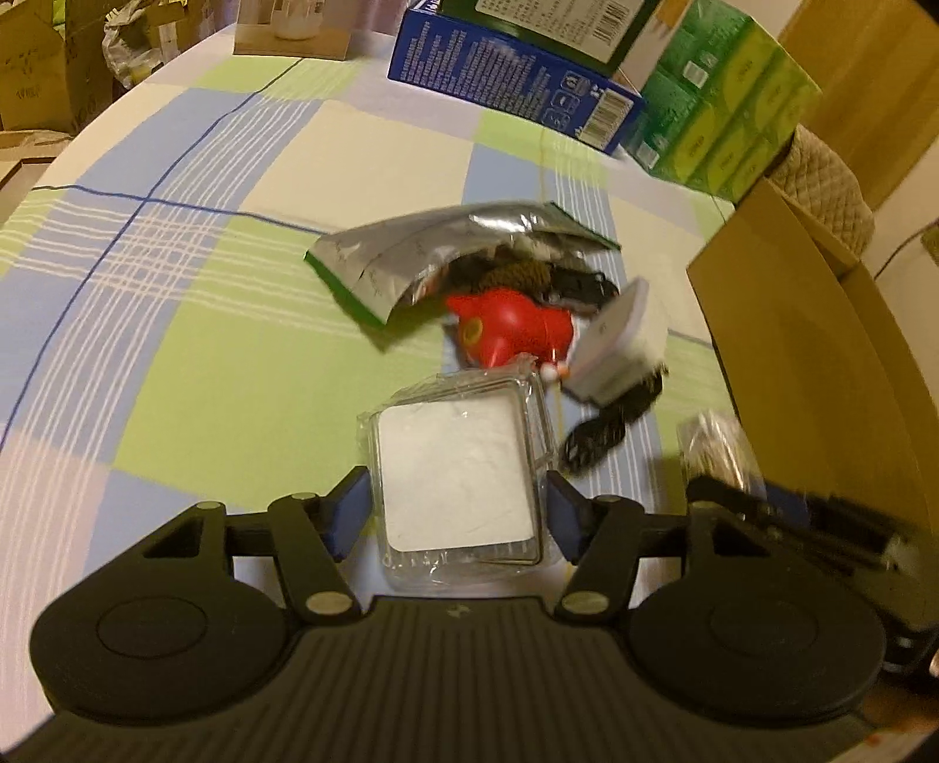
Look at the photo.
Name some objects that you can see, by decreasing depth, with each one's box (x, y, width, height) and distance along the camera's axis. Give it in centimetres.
1. blue box: [389, 0, 254, 154]; 38.5 cm
2. green tissue pack: [624, 0, 195, 201]; 38.2 cm
3. brown cardboard box: [234, 0, 127, 60]; 33.6 cm
4. black cable bundle: [561, 366, 106, 109]; 21.9 cm
5. clear plastic wrapper: [308, 201, 311, 122]; 21.4 cm
6. red toy figurine: [446, 288, 127, 81]; 21.3 cm
7. white plastic box: [565, 278, 103, 128]; 20.9 cm
8. clear plastic wrapper: [678, 411, 88, 87]; 19.3 cm
9. clear plastic wrapper: [360, 356, 199, 235]; 13.4 cm

